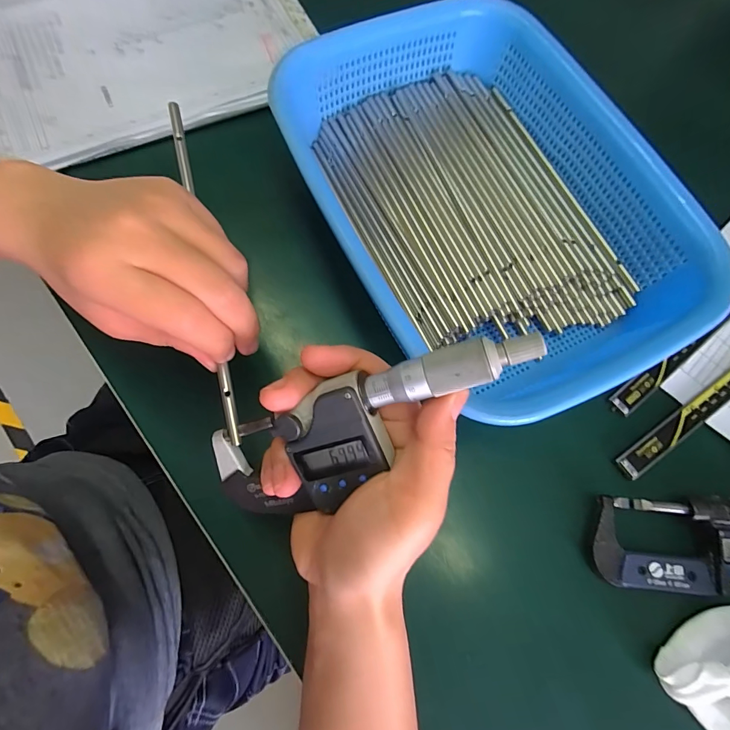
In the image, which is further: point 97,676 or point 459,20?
point 459,20

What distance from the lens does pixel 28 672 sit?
160 mm

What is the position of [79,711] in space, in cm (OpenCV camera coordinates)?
(-13.1, 15.8, 17.6)

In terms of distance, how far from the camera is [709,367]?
0.289m

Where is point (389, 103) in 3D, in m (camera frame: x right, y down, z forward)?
(0.019, -0.209, 0.315)

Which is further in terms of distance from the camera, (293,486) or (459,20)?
(459,20)

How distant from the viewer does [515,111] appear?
32.0 cm

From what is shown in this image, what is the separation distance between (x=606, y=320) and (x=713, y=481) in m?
0.124

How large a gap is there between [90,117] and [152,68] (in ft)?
0.230

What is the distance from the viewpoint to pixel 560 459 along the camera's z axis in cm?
27.0

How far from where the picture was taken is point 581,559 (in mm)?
253

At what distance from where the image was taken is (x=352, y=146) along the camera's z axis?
0.310 meters

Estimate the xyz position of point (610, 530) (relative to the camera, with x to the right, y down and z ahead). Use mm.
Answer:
(151, 103, 243)

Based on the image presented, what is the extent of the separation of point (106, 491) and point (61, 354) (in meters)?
0.927

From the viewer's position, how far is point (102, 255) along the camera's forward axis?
147 millimetres

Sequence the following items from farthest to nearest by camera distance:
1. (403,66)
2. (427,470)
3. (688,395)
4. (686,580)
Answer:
(403,66) > (688,395) > (686,580) > (427,470)

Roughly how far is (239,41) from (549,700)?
547mm

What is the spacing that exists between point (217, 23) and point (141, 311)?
1.172ft

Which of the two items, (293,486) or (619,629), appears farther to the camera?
(619,629)

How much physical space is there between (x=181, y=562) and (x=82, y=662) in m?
0.140

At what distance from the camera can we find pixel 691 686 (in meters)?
0.210

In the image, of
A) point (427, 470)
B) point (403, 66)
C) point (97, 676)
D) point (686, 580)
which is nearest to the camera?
point (427, 470)

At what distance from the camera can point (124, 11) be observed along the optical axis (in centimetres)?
35.5
